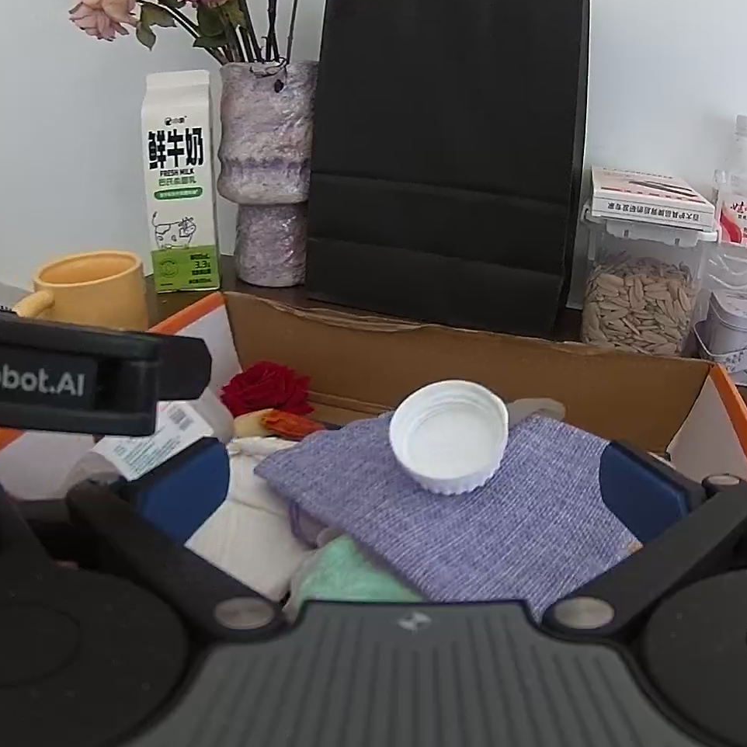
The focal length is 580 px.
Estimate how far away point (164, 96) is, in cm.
52.2
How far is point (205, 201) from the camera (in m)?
0.560
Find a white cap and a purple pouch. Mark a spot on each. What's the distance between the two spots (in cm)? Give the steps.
White cap: at (449, 437), depth ≈ 19.5 cm
Purple pouch: at (455, 523), depth ≈ 17.9 cm
Offset across the image ≈ 2.6 cm
Depth offset = 19.5 - 17.9 = 1.6 cm
Total distance = sqrt(offset across the image^2 + depth offset^2) = sqrt(2.6^2 + 1.6^2) = 3.1 cm
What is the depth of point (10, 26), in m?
0.807
